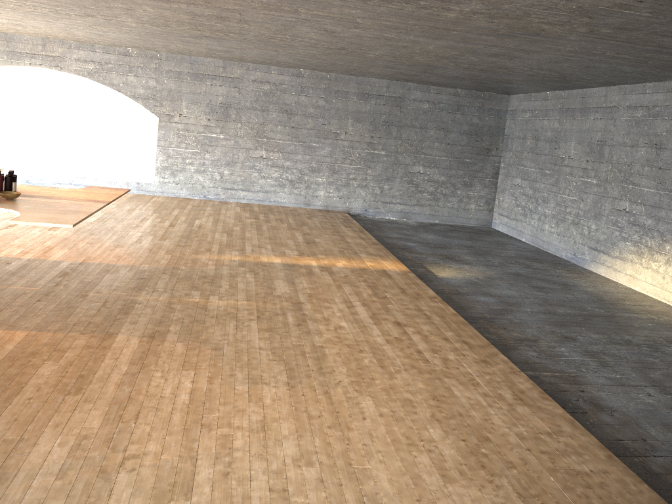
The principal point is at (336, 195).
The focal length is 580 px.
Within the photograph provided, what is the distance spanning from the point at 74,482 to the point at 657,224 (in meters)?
6.83

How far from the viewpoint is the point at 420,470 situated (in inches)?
105

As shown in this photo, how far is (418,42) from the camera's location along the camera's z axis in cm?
613

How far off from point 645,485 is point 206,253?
473 cm

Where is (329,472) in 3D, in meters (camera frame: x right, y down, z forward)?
(-0.03, 1.23, 2.58)

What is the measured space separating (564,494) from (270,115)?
8.67 metres

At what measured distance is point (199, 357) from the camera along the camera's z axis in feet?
12.0

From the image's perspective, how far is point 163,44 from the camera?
884 cm

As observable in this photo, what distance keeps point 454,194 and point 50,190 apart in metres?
7.88

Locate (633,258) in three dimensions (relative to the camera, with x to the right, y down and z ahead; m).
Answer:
(3.78, 0.79, 7.35)

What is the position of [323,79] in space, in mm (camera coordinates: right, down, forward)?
(-233, -2128, 10566)

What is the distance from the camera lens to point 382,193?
36.2ft

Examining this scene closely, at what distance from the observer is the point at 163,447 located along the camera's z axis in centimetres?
263

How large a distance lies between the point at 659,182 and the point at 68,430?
270 inches

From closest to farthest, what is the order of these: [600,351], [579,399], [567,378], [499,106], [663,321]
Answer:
[579,399] → [567,378] → [600,351] → [663,321] → [499,106]

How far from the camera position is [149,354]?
361 cm

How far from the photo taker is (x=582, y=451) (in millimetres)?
3002

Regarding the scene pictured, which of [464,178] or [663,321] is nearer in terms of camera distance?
[663,321]

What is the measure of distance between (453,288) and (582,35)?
9.52 ft

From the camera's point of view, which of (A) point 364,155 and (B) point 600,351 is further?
(A) point 364,155

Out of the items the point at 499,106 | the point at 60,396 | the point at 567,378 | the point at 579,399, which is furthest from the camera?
the point at 499,106

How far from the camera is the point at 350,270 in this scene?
634cm

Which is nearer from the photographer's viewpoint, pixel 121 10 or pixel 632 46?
pixel 632 46
